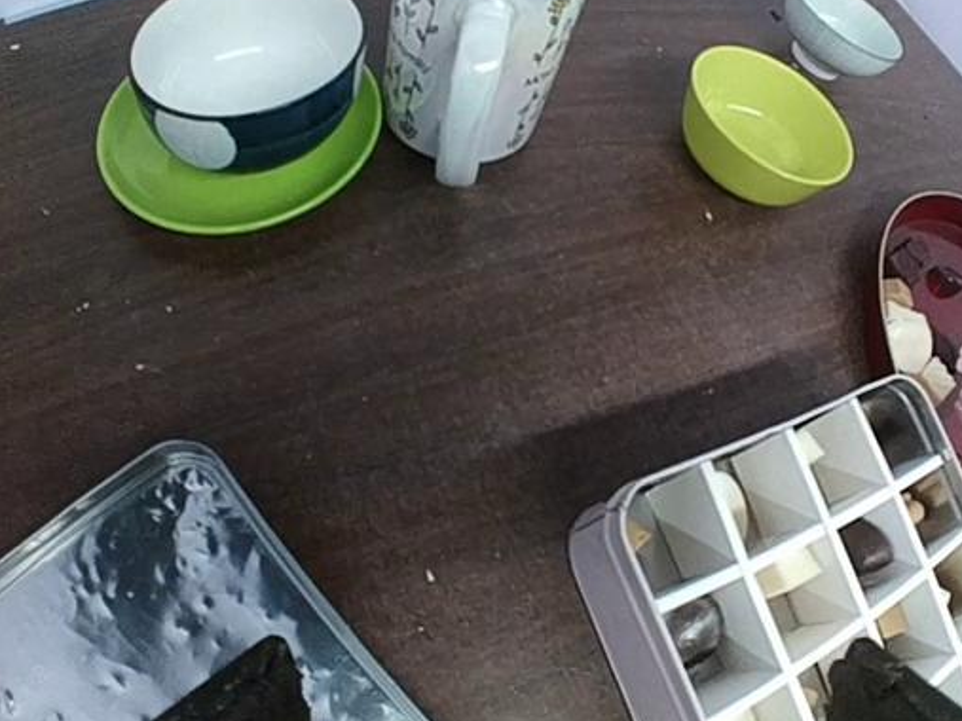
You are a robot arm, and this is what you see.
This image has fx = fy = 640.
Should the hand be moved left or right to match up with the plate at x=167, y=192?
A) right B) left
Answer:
B
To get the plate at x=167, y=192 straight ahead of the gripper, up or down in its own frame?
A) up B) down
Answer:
A
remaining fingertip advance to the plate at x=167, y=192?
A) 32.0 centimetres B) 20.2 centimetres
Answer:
B
